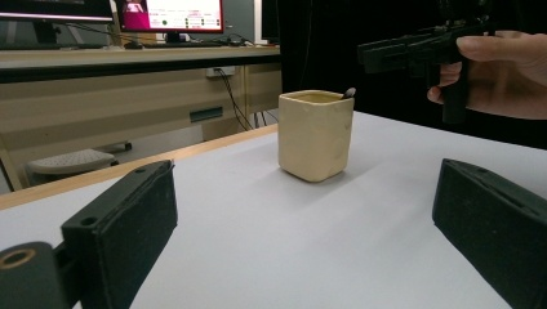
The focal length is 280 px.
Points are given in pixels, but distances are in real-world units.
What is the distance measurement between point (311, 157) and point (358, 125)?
31.2 cm

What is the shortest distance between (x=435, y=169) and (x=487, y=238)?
1.299 ft

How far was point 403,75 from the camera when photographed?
935 mm

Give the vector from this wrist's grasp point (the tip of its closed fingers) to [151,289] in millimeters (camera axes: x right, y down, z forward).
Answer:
(-106, 99, 105)

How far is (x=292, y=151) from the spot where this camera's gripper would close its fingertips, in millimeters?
265

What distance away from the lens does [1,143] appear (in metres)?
1.075

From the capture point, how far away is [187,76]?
1464mm

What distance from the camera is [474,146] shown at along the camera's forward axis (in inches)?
20.04

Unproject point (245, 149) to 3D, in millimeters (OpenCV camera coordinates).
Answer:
(-50, -8, 493)

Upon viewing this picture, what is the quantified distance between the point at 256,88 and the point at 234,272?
5.236 ft

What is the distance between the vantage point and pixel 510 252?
6.5 centimetres

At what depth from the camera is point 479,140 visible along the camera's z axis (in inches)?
20.96

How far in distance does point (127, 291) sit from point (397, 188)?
0.357 meters

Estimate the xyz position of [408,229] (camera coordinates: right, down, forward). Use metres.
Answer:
(0.138, 0.078, 0.288)

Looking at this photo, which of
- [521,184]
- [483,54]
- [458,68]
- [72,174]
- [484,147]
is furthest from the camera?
[72,174]

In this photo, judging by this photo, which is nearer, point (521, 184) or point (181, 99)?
point (521, 184)

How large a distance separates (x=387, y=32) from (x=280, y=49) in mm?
622

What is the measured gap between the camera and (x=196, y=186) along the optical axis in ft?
1.223

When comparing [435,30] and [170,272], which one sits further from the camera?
[435,30]

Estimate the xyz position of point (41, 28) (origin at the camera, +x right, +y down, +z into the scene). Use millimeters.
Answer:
(-1164, -630, 1394)

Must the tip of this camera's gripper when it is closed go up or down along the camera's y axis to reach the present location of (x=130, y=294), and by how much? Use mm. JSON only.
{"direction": "down", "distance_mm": 29}

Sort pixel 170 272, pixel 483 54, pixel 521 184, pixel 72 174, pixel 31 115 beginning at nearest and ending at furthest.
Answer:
pixel 170 272
pixel 483 54
pixel 521 184
pixel 31 115
pixel 72 174

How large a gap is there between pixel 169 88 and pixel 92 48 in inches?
15.72

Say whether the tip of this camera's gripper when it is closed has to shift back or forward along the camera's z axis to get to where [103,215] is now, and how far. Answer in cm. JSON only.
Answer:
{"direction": "back", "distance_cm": 5.0}

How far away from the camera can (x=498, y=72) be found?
0.310 m

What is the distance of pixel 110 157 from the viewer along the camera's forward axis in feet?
5.655

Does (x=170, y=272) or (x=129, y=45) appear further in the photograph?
(x=129, y=45)
